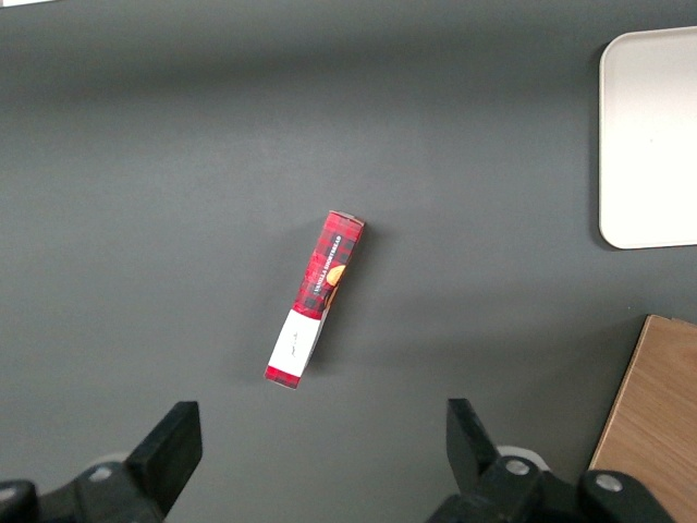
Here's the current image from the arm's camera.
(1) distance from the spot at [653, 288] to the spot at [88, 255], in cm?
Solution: approximately 74.5 cm
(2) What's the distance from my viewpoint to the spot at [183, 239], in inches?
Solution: approximately 21.9 in
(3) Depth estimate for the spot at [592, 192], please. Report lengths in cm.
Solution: approximately 53.0 cm
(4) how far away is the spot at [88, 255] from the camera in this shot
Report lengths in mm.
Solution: approximately 562 mm
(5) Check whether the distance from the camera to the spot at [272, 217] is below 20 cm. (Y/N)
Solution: N
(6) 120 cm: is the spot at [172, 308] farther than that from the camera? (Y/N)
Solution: N
